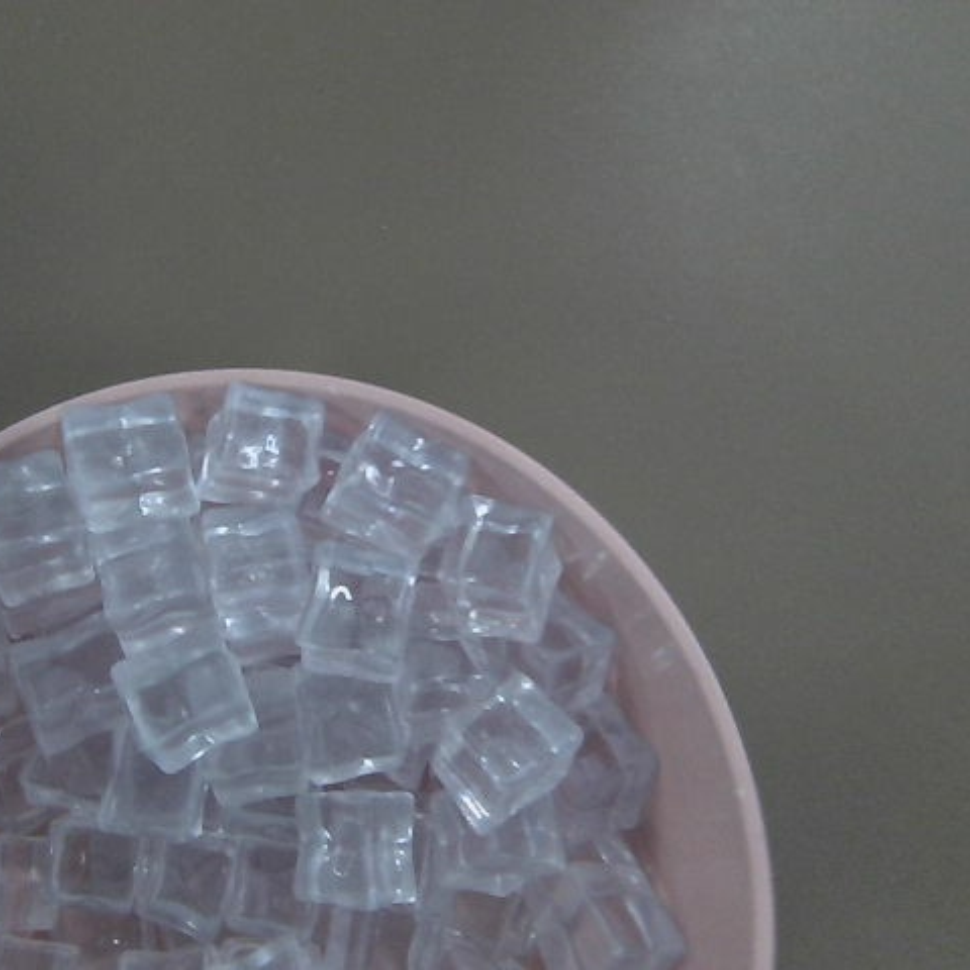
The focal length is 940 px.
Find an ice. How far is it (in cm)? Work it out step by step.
Position in the image: (356, 833)
Opposite edges: (355, 791), (355, 908)
Span in pixels = 908 − 791 = 117 px
Real span ≈ 2.5 cm
Distance = focal length × real span / span in pixels = 940 × 2.5 / 117 = 20.1 cm
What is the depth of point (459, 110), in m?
0.31
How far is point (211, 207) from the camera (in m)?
0.31
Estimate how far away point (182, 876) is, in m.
0.22
